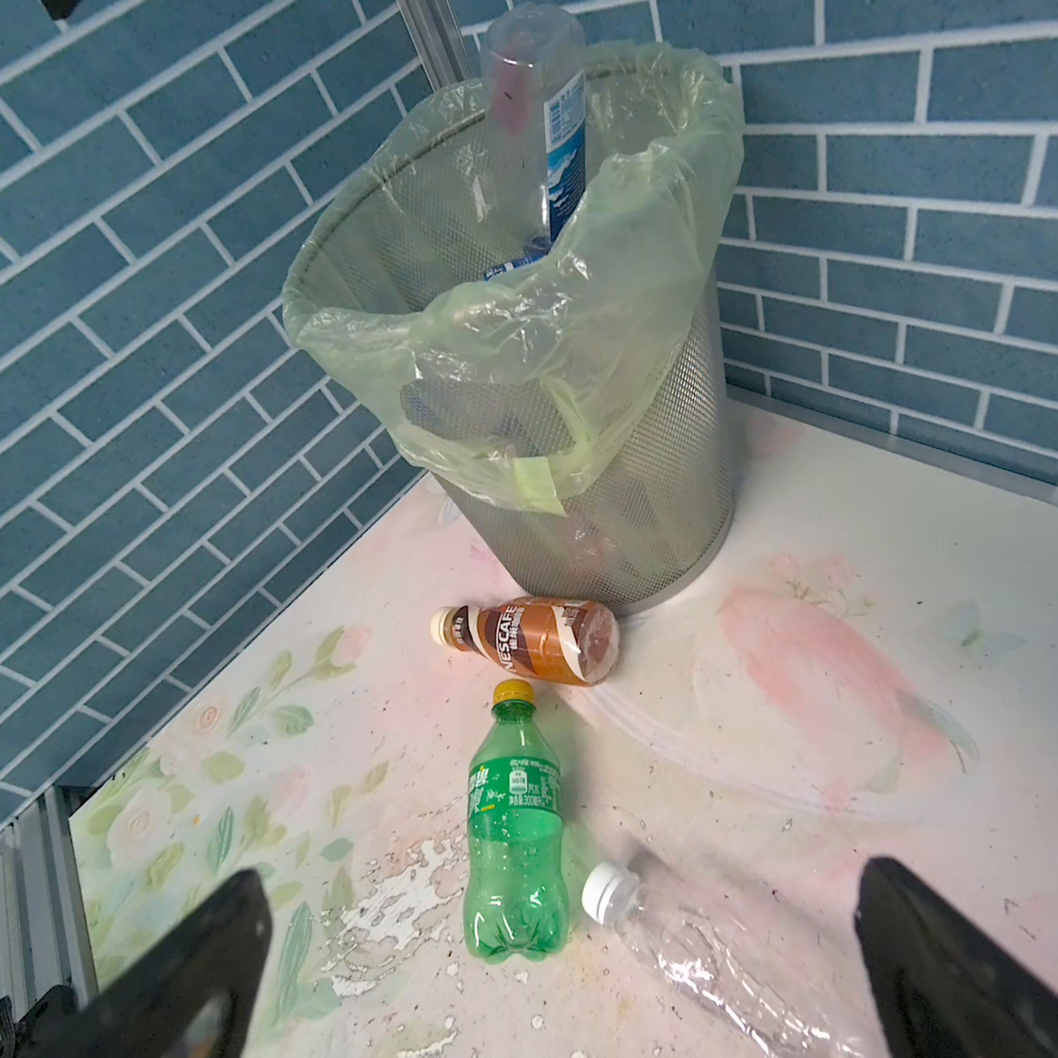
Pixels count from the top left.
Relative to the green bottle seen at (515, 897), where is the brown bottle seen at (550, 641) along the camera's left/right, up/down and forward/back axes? 2.0 cm to the right, 12.5 cm up, 8.3 cm forward
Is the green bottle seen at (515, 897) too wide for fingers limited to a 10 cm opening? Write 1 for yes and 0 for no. 0
